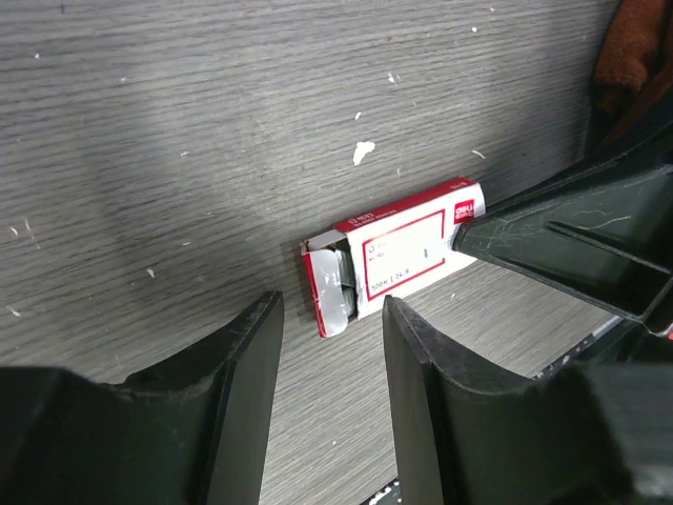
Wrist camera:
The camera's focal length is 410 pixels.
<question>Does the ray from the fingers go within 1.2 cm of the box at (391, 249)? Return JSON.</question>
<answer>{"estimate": false}</answer>
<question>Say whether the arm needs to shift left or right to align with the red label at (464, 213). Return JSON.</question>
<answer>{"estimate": "right"}</answer>
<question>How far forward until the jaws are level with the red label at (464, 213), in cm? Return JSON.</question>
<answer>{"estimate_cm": 4.3}</answer>
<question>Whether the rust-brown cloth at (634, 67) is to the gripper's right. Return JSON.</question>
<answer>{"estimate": true}</answer>
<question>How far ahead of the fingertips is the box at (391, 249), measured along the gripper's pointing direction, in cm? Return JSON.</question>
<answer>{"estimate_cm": 2.1}</answer>
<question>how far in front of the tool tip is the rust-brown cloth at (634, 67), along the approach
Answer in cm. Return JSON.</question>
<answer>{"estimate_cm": 11.4}</answer>
